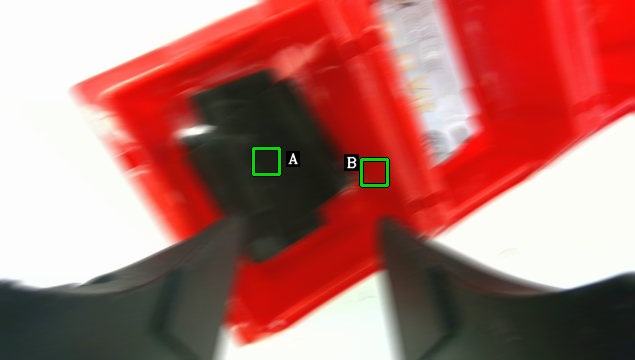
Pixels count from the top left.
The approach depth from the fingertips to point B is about 1.9 inches.
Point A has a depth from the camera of 8.4 inches.
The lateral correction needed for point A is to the left.
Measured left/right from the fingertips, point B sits 1.6 inches right.
